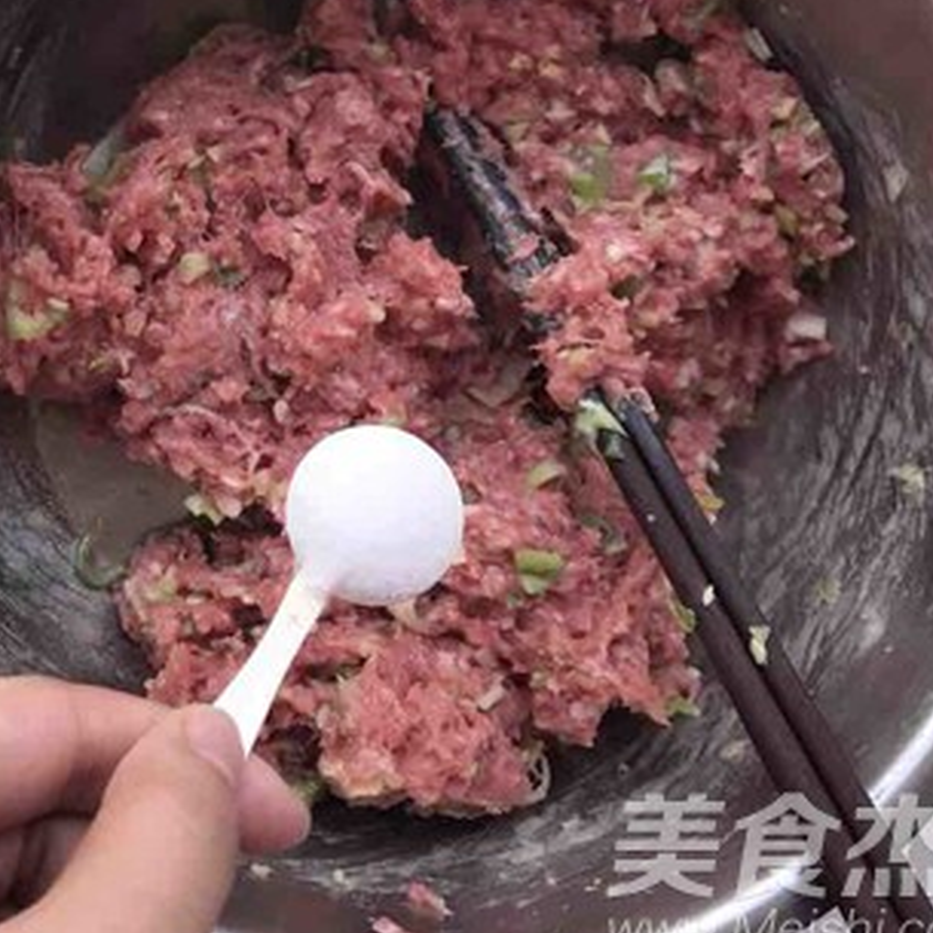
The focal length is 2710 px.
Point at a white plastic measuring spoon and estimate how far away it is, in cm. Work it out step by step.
Pixel: (350, 546)
Opposite edges: (234, 720), (420, 442)
Span in the image = √((420 − 234)² + (720 − 442)²) = 334 px
Physical span ≈ 5.4 cm
Depth = focal length × physical span / span in the image = 2710 × 5.4 / 334 = 43.8 cm
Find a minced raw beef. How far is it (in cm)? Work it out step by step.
Pixel: (386, 328)
Opposite edges: (130, 622), (735, 16)
Span in the image = √((735 − 130)² + (622 − 16)²) = 856 px
Physical span ≈ 15.5 cm
Depth = focal length × physical span / span in the image = 2710 × 15.5 / 856 = 49.1 cm
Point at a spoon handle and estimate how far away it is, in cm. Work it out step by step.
Pixel: (270, 659)
Opposite edges: (240, 738), (313, 585)
Span in the image = √((313 − 240)² + (738 − 585)²) = 170 px
Physical span ≈ 2.6 cm
Depth = focal length × physical span / span in the image = 2710 × 2.6 / 170 = 41.4 cm
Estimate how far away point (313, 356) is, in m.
0.482
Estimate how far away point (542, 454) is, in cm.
49.2
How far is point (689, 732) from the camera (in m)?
0.485
